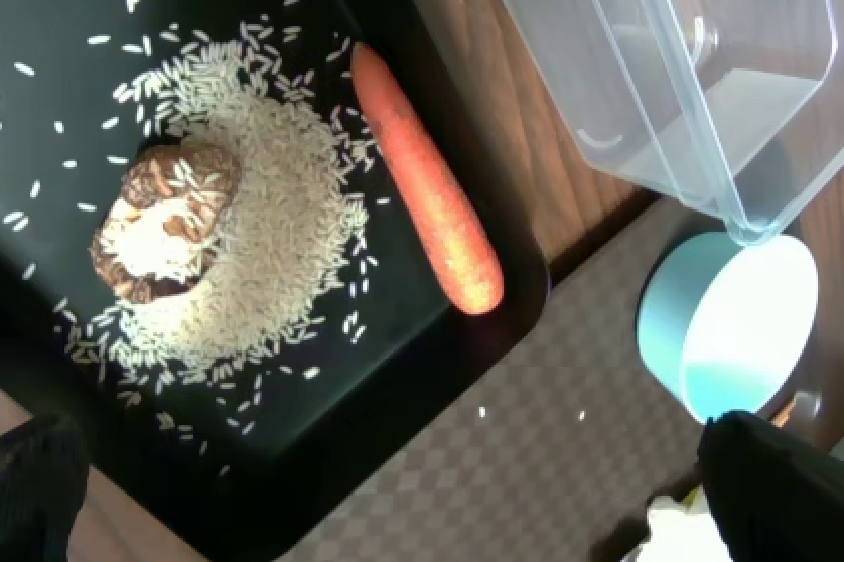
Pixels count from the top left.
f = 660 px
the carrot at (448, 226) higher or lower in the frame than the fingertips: higher
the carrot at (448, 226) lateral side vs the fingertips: right
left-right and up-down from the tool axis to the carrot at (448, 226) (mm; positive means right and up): [22, -59]
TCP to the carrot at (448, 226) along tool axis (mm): 184
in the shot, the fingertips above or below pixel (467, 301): below
